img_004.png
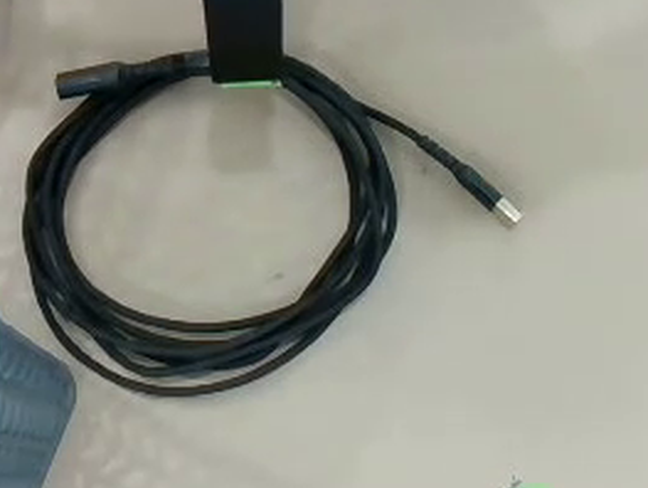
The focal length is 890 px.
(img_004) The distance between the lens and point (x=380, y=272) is 40.0 centimeters.
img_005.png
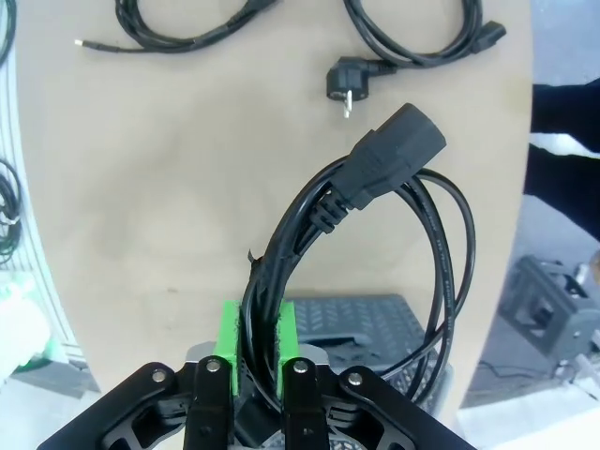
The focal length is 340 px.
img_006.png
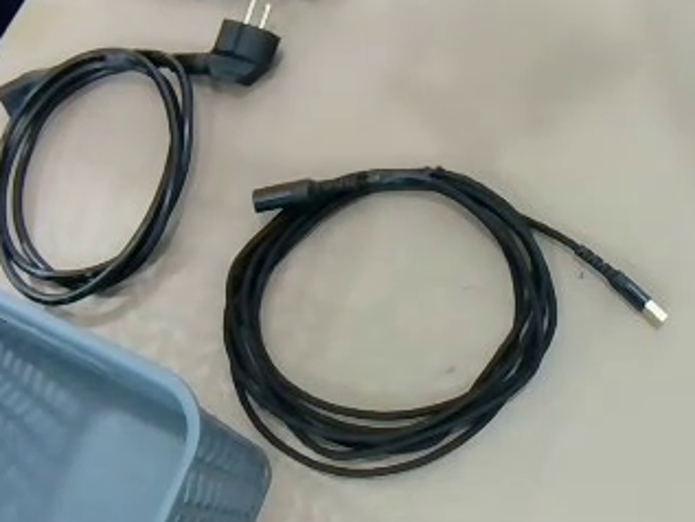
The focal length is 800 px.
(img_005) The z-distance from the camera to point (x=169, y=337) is 40.7 centimeters.
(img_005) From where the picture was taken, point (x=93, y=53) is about 27.5 centimeters away.
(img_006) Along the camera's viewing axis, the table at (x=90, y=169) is 47.7 centimeters out.
